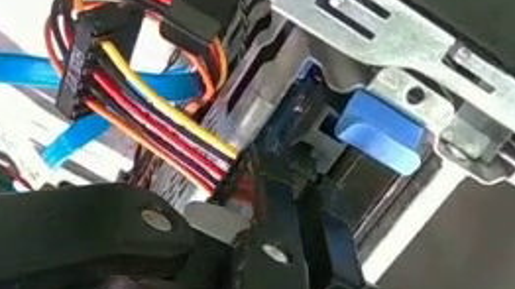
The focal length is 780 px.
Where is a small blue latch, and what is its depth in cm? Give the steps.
Location: (374, 126)
Edge pixels: (345, 111), (420, 155)
Apparent span = √((420 − 345)² + (155 − 111)²) = 87 px
Actual span ≈ 1.6 cm
Distance = focal length × actual span ÷ apparent span = 780 × 1.6 ÷ 87 = 14.3 cm
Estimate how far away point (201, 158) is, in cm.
15.7
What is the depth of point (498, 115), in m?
0.139
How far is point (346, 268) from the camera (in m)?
0.138
